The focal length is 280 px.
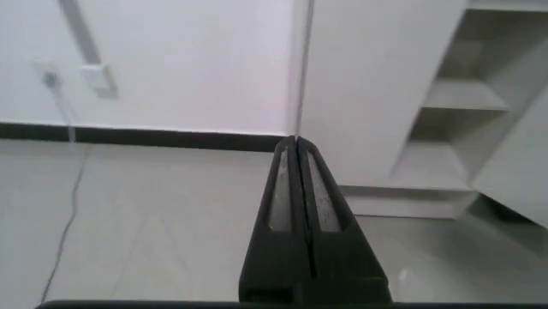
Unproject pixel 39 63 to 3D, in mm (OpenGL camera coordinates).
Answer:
(-632, 255, -754)

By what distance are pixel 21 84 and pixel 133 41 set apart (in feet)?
1.261

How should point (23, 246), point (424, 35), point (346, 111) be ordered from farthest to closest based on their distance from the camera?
point (23, 246) > point (346, 111) > point (424, 35)

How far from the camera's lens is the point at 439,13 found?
0.421 m

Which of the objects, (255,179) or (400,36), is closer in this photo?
(400,36)

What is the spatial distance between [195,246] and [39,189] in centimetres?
51.2

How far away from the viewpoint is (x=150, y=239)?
719 mm

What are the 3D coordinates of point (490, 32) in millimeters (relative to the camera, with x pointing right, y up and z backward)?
(509, 293, -645)

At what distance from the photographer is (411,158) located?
74.3cm

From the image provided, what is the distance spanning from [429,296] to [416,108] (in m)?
0.443

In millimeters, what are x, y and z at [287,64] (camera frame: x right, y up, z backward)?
(39, 244, -736)

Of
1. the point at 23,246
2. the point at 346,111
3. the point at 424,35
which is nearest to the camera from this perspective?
the point at 424,35

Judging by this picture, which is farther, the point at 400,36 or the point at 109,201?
the point at 109,201

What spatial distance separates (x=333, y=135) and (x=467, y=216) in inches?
21.27

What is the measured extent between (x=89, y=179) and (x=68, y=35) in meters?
0.398

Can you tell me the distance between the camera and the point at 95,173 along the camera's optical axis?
2.776ft

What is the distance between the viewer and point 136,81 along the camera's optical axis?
30.79 inches

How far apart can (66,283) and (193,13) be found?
0.703 meters

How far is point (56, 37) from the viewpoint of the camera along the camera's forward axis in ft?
2.323

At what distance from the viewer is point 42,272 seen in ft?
2.176

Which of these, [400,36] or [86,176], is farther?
[86,176]

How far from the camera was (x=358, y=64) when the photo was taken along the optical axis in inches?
18.77

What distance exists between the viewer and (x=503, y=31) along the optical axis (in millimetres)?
614
